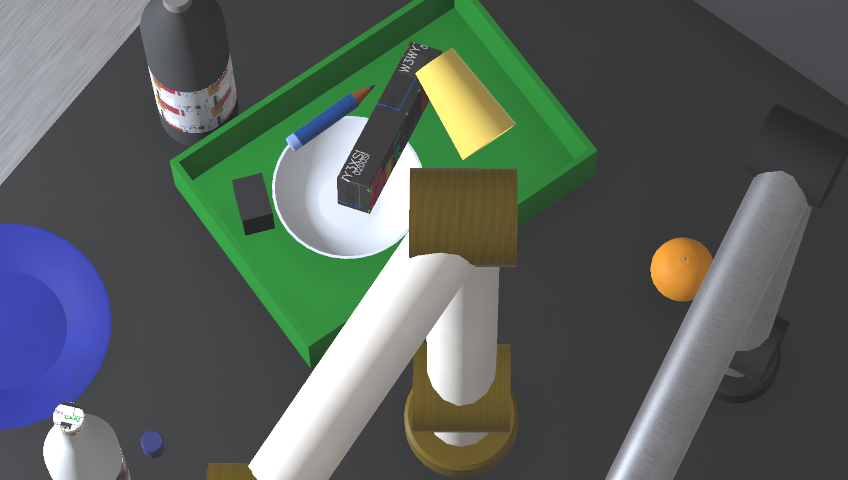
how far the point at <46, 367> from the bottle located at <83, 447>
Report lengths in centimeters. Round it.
Roughly 29 centimetres in a straight line.

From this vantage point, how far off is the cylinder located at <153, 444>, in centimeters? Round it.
338 centimetres or so.

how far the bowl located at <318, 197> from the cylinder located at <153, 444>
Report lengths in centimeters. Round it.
The distance is about 33 centimetres.

